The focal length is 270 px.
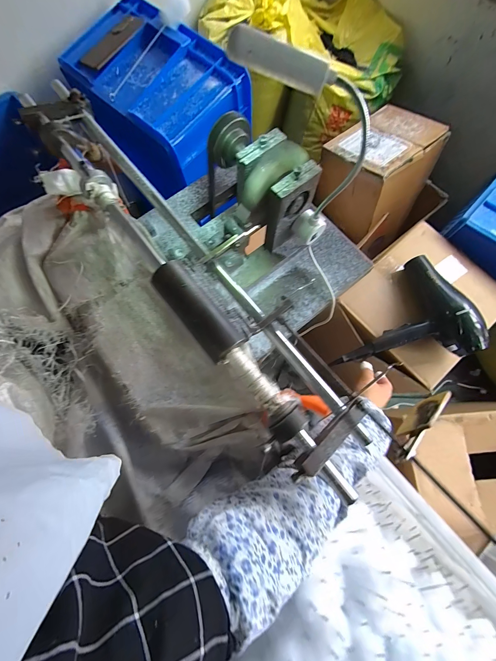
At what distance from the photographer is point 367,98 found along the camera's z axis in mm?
860

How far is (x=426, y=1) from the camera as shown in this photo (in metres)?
0.765

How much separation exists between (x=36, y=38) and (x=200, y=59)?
0.505 meters

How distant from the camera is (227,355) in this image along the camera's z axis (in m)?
0.281

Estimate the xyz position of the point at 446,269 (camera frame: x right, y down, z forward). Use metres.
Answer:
(0.450, -0.141, 0.633)

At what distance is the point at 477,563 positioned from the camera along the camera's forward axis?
0.426 meters

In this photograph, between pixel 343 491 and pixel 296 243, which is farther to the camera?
pixel 296 243

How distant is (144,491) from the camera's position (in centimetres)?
36.4

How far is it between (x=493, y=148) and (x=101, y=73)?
43.49 inches

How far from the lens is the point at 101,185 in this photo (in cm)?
33.5

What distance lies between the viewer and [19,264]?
0.412m

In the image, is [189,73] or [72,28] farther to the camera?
[72,28]

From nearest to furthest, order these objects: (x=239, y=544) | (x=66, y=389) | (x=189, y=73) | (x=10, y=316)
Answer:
(x=239, y=544) < (x=10, y=316) < (x=66, y=389) < (x=189, y=73)

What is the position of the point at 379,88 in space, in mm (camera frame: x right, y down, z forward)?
(405, -755, 851)

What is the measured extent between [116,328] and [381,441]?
411 mm

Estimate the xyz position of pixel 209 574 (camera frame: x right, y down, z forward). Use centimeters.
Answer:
(-3.1, 18.8, 21.0)

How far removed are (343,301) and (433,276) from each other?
0.175 metres

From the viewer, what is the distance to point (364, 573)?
1.261 ft

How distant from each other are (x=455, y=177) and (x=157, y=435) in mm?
1186

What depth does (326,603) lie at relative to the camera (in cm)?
34.4

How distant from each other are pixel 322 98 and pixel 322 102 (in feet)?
0.036

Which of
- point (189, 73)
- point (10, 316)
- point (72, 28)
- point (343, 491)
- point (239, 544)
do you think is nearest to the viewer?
point (239, 544)

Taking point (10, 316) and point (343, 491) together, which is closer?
point (343, 491)
